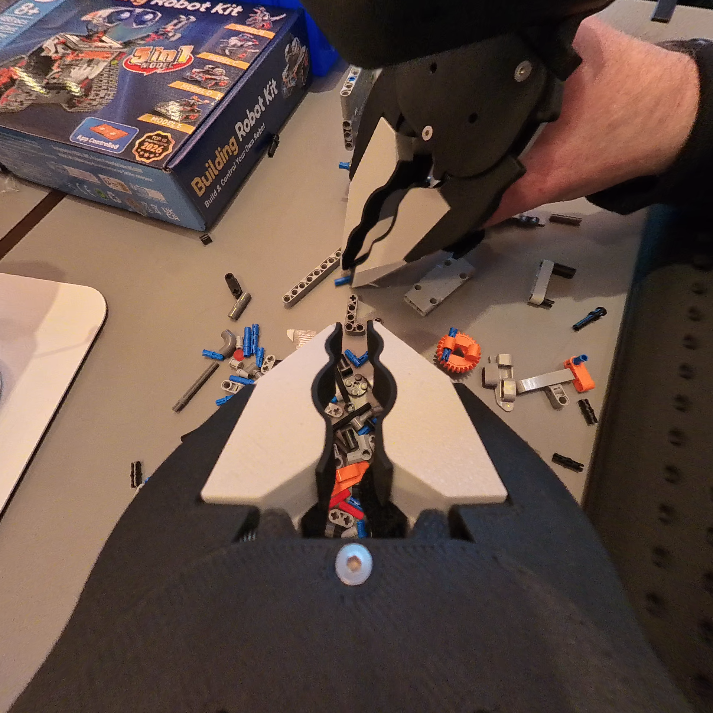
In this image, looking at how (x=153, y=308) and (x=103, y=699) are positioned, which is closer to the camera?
(x=103, y=699)

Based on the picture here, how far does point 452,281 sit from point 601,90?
120 mm

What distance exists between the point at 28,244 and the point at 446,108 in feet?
1.22

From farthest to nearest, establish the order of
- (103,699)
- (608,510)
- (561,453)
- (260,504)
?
(561,453)
(608,510)
(260,504)
(103,699)

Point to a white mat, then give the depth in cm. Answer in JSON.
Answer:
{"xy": [46, 347], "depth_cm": 23.4}

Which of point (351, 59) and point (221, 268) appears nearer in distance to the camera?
point (351, 59)

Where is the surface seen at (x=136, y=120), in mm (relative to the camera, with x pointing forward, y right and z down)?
(234, -172, -185)

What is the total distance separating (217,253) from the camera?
0.26 meters

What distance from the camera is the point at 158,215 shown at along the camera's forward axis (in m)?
0.27

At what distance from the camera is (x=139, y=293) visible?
0.25 m

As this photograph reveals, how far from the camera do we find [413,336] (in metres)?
0.22

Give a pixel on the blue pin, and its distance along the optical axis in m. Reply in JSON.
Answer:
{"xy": [341, 280], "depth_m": 0.239}

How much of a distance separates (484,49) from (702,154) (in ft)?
0.40

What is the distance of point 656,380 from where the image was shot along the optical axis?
18.4 cm

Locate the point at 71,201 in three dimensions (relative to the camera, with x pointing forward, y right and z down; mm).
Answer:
(293, -279, -152)

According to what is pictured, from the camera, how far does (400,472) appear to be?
0.223 ft

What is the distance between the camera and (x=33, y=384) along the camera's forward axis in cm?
22.4

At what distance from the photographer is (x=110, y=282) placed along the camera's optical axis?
25.6cm

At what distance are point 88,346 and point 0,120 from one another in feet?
0.68
